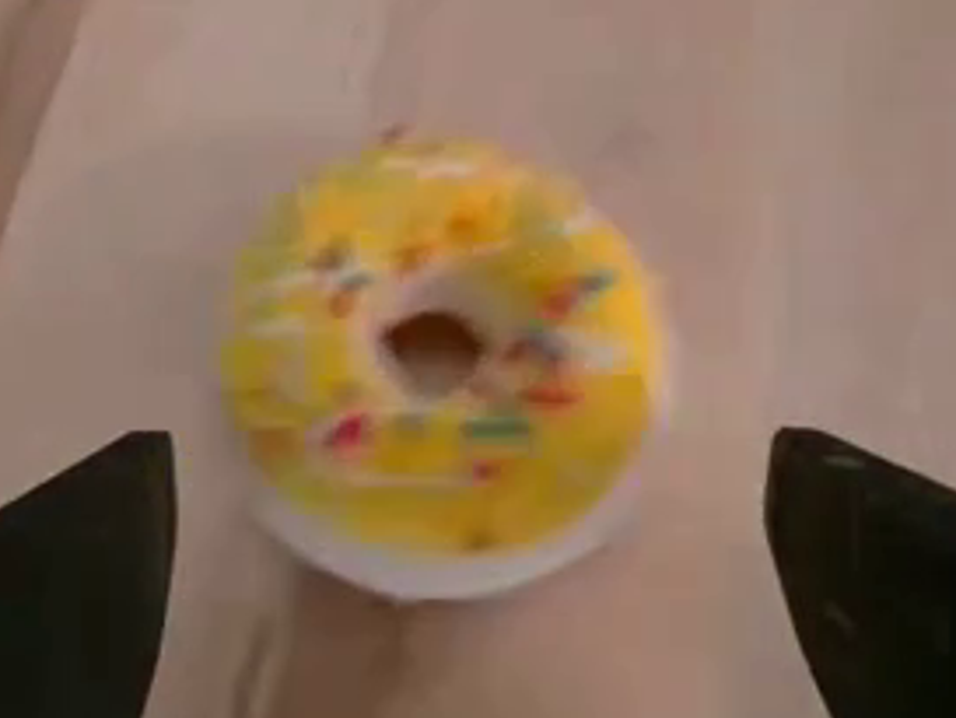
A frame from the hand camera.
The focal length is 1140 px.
the yellow donut grasp width = 47 mm
the yellow donut camera range = 124 mm
